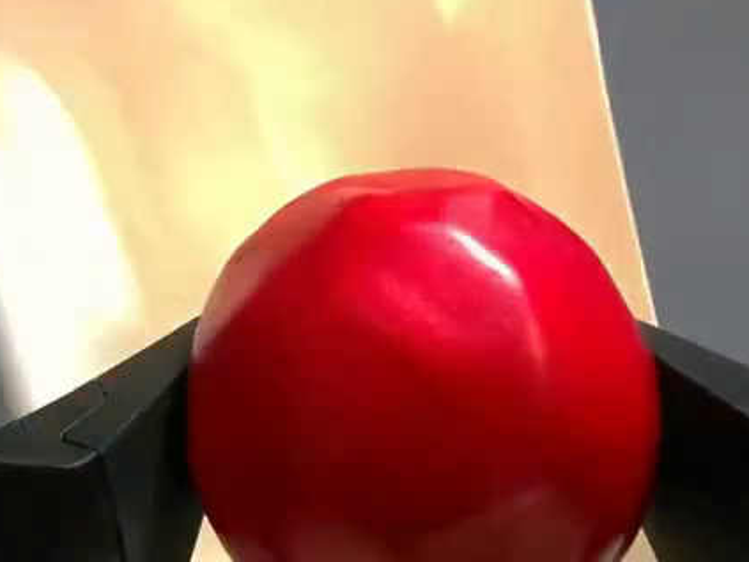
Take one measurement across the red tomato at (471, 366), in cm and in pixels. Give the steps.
Physical size ≈ 5.9 cm
Opposite edges: (193, 366), (652, 366)
Size in pixels = 652 - 193 = 459 px
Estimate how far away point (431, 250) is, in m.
0.07
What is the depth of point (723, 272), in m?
0.19
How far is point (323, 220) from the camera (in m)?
0.07
